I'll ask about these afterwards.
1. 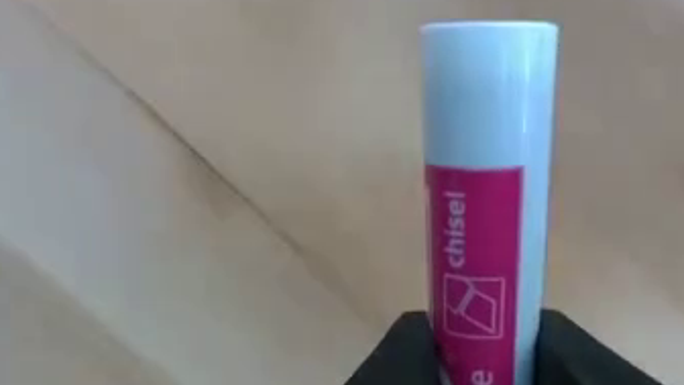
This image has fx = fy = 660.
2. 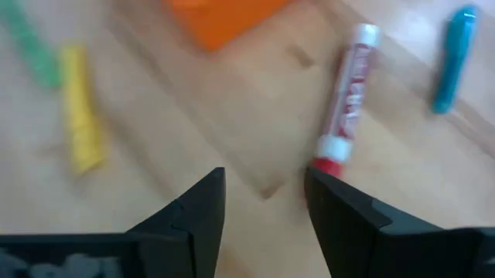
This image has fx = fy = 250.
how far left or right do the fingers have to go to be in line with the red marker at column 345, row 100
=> Right by 4.8 centimetres.
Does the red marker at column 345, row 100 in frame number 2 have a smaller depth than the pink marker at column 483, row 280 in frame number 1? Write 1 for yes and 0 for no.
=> 0
